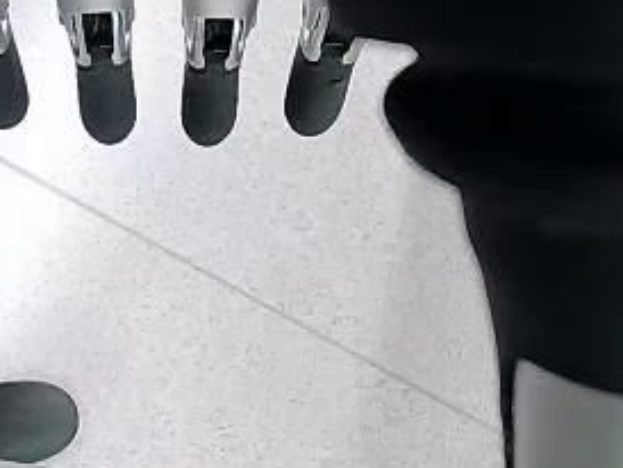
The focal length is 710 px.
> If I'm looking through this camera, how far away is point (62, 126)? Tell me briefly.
The depth is 22.9 inches.
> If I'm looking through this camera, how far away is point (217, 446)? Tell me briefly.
The depth is 21.7 inches.
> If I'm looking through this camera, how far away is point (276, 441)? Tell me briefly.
The depth is 22.4 inches.
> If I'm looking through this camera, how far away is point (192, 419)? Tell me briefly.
The depth is 21.6 inches.
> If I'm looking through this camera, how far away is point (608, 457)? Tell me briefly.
The depth is 2.7 inches.
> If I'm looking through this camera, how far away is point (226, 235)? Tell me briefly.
The depth is 24.0 inches.
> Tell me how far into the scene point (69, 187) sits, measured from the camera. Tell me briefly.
Looks like 22.3 inches.
